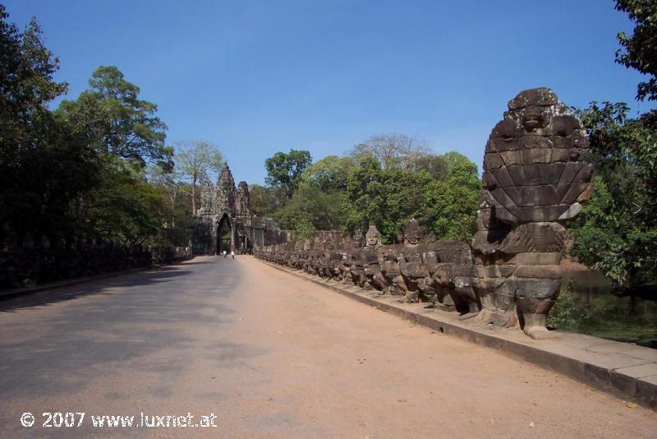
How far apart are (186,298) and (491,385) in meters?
9.79

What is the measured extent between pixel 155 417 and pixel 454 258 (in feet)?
23.1

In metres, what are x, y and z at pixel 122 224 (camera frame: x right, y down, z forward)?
(-11.17, 0.29, 28.02)

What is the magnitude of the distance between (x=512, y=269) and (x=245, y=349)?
3.41 metres

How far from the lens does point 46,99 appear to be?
63.3ft

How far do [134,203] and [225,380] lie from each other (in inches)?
1009

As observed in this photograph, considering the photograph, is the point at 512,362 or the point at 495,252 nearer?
the point at 512,362

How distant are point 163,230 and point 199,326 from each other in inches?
1468

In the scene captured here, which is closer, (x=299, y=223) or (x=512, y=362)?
(x=512, y=362)

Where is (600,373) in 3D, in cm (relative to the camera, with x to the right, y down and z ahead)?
(231, 130, 437)

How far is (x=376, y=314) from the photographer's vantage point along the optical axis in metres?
9.74

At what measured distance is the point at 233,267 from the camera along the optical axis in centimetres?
3253

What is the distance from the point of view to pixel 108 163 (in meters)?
29.4

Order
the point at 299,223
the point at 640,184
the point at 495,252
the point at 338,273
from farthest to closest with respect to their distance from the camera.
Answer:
the point at 299,223, the point at 338,273, the point at 640,184, the point at 495,252

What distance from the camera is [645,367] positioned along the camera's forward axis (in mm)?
4320

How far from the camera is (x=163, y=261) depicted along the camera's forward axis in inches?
1602

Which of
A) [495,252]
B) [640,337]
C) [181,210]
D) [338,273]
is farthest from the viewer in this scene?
[181,210]

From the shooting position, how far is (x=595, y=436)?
11.2 feet

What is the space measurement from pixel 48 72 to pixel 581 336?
66.1 ft

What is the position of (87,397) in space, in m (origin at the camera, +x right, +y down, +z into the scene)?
(-1.97, 1.45, 4.21)

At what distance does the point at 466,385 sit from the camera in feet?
15.2

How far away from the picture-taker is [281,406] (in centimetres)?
402
